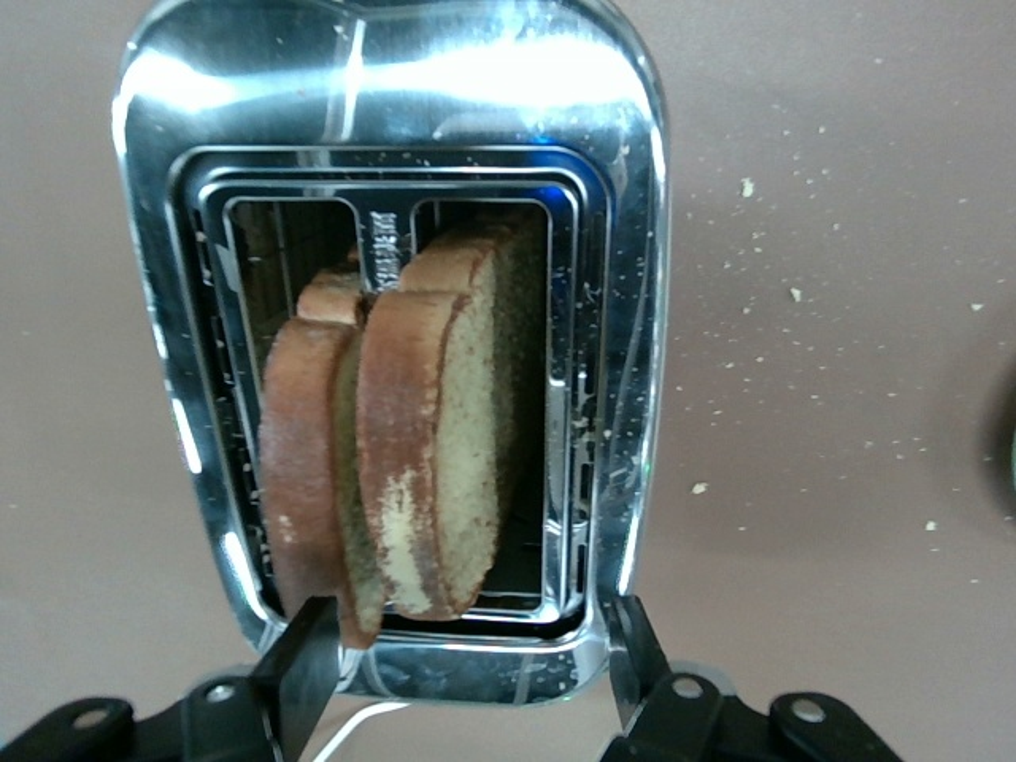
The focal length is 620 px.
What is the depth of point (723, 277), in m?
0.342
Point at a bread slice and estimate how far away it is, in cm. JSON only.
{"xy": [453, 357], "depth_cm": 14.4}
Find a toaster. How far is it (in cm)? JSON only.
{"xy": [291, 134], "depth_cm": 15.4}
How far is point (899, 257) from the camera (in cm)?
33.0
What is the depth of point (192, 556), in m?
0.458
